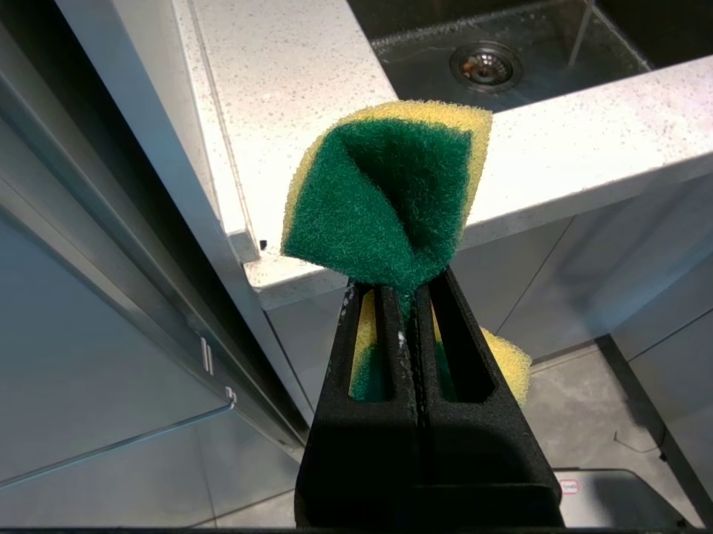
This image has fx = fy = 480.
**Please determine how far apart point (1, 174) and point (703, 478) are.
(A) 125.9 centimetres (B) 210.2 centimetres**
(A)

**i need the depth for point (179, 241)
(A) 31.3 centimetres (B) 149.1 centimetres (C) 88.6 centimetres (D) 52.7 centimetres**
(A)

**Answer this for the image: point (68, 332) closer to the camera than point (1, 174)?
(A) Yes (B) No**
(B)

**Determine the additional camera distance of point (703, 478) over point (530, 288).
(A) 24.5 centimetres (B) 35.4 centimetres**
(B)

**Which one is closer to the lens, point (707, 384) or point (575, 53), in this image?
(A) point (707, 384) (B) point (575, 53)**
(B)

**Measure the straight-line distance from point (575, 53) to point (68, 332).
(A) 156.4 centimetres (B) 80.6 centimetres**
(B)

